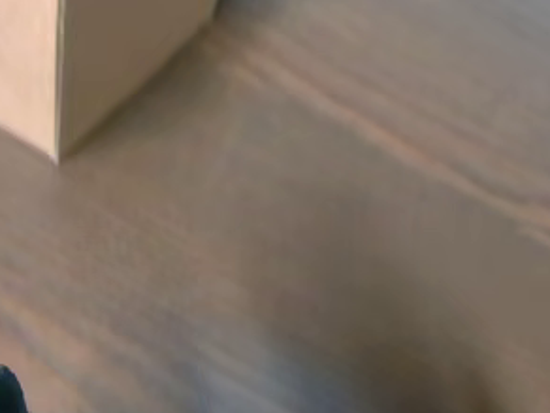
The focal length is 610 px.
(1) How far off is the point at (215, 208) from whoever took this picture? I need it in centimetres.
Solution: ~26.9 cm.
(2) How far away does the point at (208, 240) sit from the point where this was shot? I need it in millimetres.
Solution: ~259 mm.
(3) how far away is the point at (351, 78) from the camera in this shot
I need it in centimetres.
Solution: ~34.7 cm.
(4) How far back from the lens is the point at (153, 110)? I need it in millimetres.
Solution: ~293 mm.
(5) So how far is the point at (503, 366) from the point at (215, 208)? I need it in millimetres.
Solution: ~144 mm.
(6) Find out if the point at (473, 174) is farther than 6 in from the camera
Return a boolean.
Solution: True
